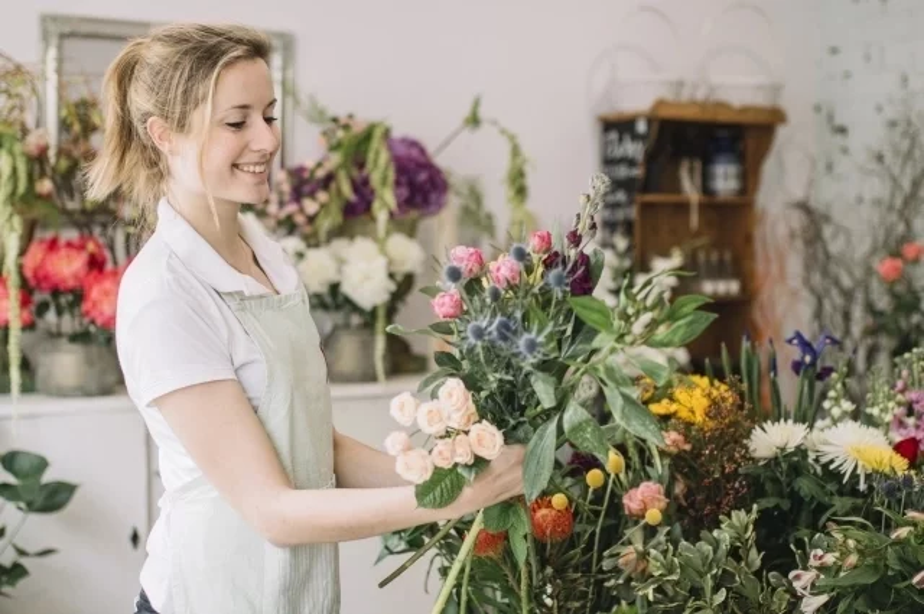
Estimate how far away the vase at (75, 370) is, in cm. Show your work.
Edges: (32, 367), (118, 367)
Physical span ≈ 22.9 cm
Span in pixels = 118 - 32 = 86 px
Focal length ≈ 1210 px
Depth = focal length × physical span / span in pixels = 1210 × 22.9 / 86 = 322.2 cm
